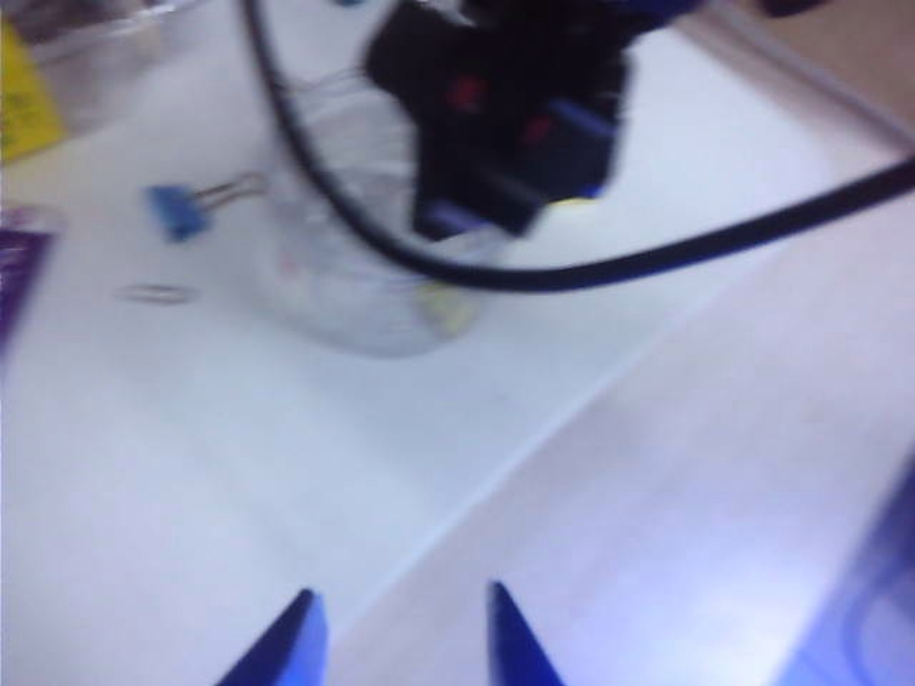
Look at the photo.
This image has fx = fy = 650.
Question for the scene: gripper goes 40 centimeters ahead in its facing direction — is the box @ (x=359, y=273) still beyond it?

Nope

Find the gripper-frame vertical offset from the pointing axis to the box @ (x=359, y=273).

Down: 3.5 centimeters

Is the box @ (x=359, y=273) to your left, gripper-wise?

Yep

